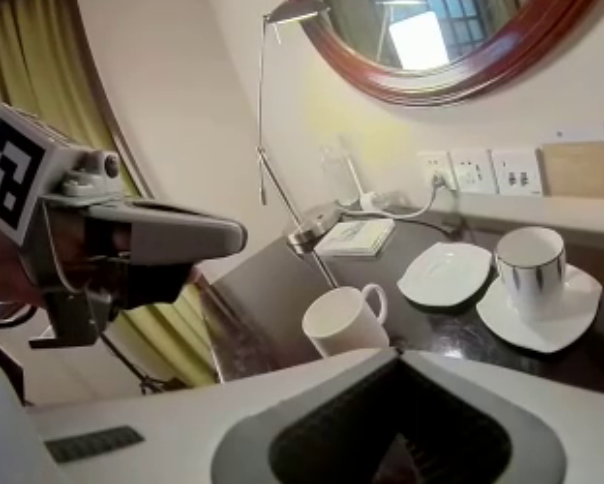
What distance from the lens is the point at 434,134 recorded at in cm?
51.1

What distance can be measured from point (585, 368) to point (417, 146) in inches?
20.50

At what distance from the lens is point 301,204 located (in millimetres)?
1554

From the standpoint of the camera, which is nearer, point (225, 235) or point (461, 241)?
point (225, 235)

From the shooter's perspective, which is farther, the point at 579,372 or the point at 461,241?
the point at 461,241

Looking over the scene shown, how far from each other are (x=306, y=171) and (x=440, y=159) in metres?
0.758

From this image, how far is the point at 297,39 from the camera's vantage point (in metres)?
0.760

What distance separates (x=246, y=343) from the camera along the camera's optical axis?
562 mm

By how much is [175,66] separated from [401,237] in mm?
1282

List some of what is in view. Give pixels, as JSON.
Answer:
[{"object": "cup", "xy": [341, 318]}]

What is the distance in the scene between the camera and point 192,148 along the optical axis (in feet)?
4.376

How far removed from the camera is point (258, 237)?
60.91 inches

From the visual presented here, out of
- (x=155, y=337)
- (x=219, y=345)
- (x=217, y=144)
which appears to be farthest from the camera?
(x=155, y=337)

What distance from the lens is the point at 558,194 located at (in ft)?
1.108

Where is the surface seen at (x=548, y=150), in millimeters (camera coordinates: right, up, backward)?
(363, 133, -316)

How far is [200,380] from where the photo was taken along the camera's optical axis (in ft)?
5.398

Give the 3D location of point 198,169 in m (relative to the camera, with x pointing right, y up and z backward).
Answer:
(-0.488, 0.321, -1.364)

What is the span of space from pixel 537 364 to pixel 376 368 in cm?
26.9
